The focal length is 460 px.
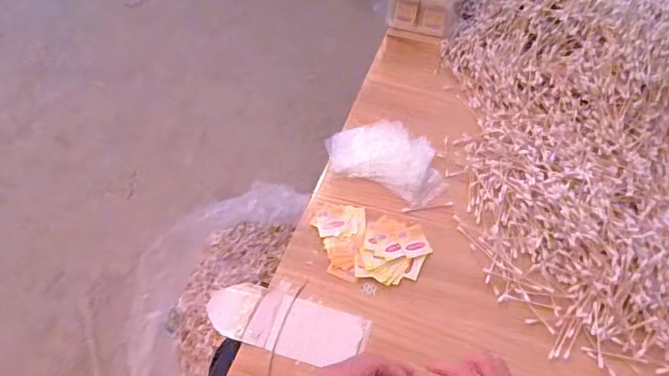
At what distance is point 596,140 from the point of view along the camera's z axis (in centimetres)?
60.4

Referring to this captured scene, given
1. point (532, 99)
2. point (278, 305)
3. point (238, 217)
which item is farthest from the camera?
point (238, 217)

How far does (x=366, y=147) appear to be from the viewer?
647mm

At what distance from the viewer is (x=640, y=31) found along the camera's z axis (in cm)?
60.4

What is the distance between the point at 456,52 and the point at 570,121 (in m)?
0.226

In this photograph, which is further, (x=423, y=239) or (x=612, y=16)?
(x=612, y=16)

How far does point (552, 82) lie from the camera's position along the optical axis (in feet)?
2.168

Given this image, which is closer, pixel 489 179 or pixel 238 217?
pixel 489 179

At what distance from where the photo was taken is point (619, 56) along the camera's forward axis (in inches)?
24.23

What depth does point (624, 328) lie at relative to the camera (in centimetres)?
48.7

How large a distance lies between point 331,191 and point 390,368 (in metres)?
0.268

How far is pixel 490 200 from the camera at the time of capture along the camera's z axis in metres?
0.592

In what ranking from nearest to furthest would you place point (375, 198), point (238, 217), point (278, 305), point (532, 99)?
1. point (278, 305)
2. point (375, 198)
3. point (532, 99)
4. point (238, 217)

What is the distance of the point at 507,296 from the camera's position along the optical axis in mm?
523

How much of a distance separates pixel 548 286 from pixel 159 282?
2.476 feet

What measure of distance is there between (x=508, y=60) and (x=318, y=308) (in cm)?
48.3

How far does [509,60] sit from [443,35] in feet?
0.449

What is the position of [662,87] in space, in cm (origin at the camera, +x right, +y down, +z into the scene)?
(46.0, -14.0, 58.4)

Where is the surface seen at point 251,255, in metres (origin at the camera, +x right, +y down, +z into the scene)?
(-0.181, 0.150, 1.058)

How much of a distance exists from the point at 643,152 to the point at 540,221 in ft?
0.631

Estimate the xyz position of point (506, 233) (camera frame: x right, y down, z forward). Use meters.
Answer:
(0.220, 0.058, 0.564)

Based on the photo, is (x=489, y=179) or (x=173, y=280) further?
(x=173, y=280)

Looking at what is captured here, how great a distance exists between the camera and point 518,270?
1.767 feet
